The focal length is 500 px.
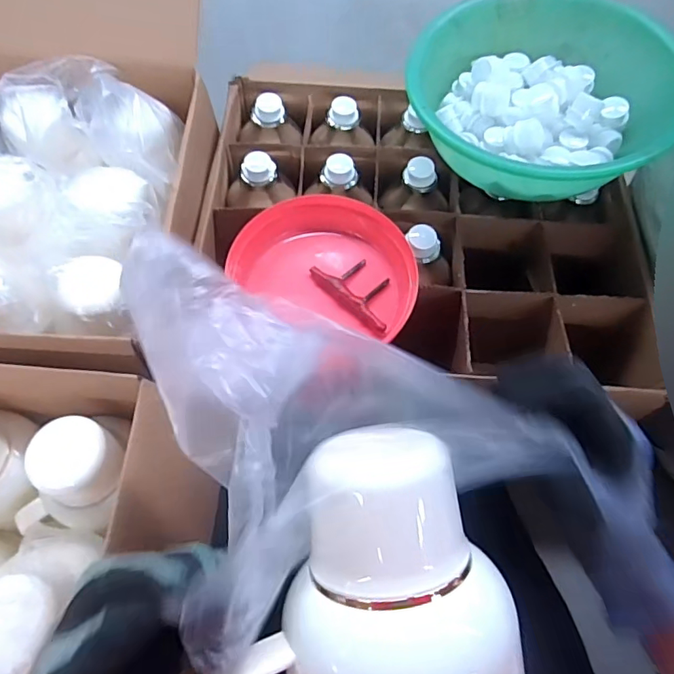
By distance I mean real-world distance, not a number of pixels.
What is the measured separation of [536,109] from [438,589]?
2.119 ft

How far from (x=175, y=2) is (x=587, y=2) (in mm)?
916

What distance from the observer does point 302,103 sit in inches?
31.48

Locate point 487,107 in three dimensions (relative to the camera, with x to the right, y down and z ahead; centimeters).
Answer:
(21.2, -32.2, 69.5)

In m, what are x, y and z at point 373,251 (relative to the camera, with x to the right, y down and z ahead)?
(0.048, -0.113, 0.655)

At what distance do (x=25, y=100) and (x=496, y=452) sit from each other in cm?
69.2

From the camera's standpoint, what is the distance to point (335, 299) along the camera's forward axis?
63.5 centimetres

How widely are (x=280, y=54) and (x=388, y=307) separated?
108.2 centimetres

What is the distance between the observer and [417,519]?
266 millimetres

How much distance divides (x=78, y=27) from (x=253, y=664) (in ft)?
4.31

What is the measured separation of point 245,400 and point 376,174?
57.9cm

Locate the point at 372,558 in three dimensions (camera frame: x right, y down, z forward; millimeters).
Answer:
(18, 114, 264)

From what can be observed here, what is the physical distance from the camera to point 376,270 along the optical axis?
2.129 ft

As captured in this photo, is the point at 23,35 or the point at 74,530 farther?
the point at 23,35

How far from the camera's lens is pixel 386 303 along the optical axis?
0.64m

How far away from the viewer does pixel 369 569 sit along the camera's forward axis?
0.26 m

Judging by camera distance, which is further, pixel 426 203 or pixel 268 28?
pixel 268 28

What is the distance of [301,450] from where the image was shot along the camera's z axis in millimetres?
299

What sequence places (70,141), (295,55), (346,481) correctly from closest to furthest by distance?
1. (346,481)
2. (70,141)
3. (295,55)

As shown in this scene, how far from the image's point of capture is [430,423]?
304 mm

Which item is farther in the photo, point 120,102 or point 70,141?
point 70,141

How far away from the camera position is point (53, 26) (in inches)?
42.28

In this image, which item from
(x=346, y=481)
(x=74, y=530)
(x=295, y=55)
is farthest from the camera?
(x=295, y=55)
